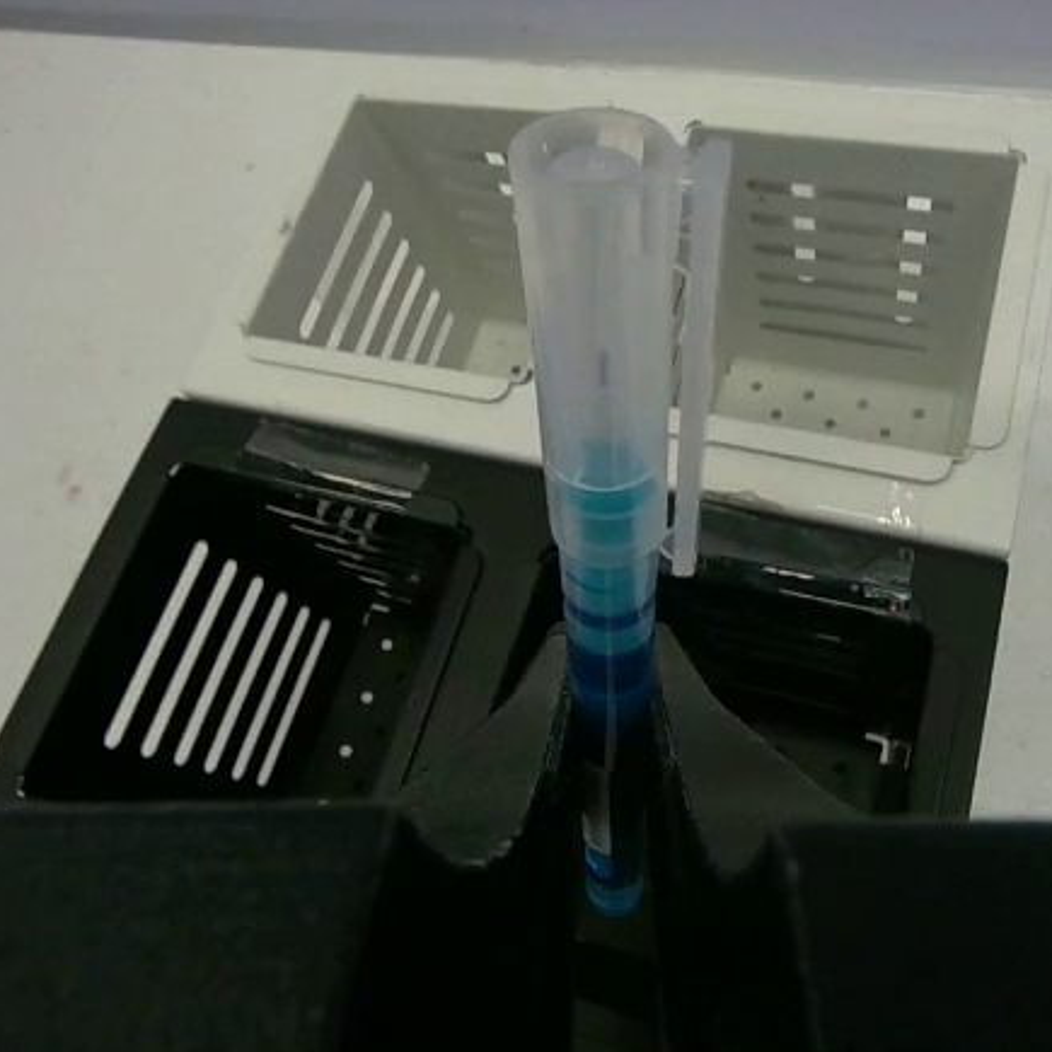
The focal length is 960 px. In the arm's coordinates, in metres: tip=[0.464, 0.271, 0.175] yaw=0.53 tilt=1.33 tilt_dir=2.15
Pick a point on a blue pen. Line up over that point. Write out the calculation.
Blue pen: at (610, 526)
Going straight down, the gripper lands at: (614, 629)
Offset right in the picture ≈ 0.010 m
Offset up in the picture ≈ -0.005 m, after correcting for the viewing angle (in raw pixels, the point is above the landing spot)
Picture right, in the arm's axes = (cos(yaw), sin(yaw)) = (cos(0.53), sin(0.53)) = (0.863, 0.506)
Picture up, in the arm's axes = (-sin(yaw), cos(yaw)) = (-0.506, 0.863)
Move = offset right × picture right + offset up × picture up = 0.010 × (0.863, 0.506) + (-0.005) × (-0.506, 0.863) = (0.011, 0.001) m
Target = tip + move = (0.464, 0.271) + (0.011, 0.001) = (0.475, 0.272) m
Length of the move = √(0.011² + 0.001²) = 0.011 m
Lined up to begin with (within 0.02 m)? 0.011 < 0.02, so yes
